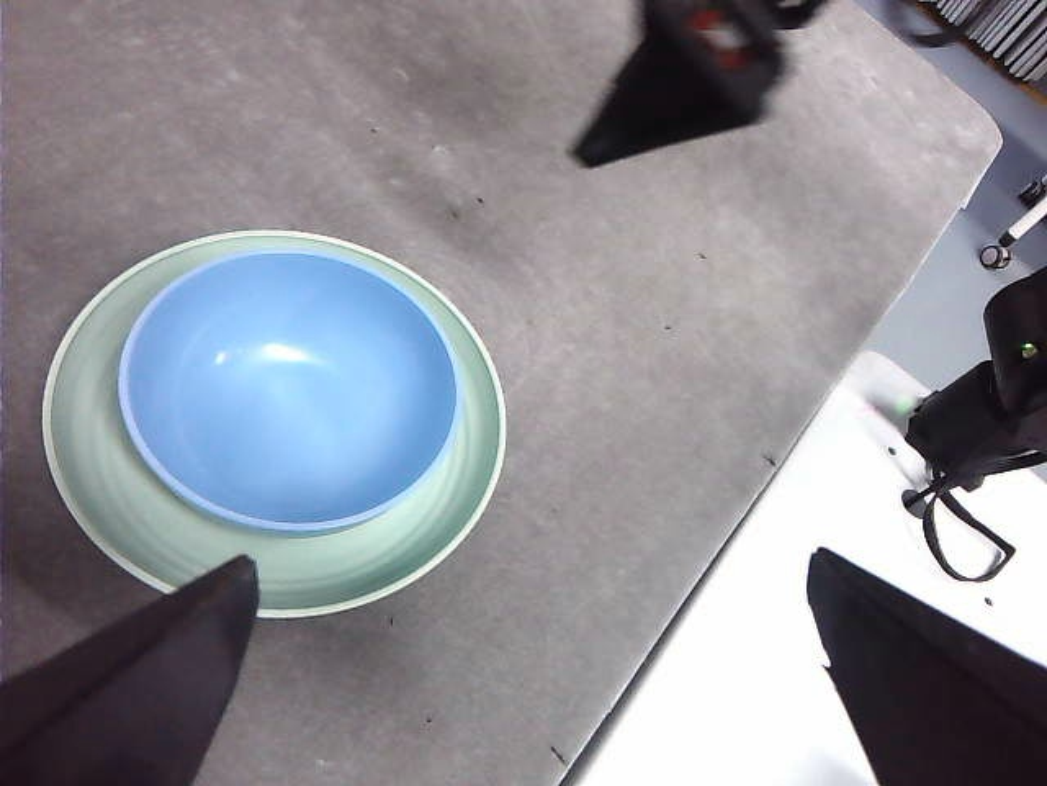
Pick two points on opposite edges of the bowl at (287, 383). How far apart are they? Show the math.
True size ≈ 14.2 cm
Edge pixels: (118, 392), (457, 392)
Apparent size = 457 - 118 = 339 px
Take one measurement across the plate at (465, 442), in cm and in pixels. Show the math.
True size ≈ 20.2 cm
Edge pixels: (53, 362), (497, 481)
Apparent size = √((497 - 53)² + (481 - 362)²) = 460 px
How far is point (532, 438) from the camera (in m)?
0.410
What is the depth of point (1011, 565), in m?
0.489
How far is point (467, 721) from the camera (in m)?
0.325
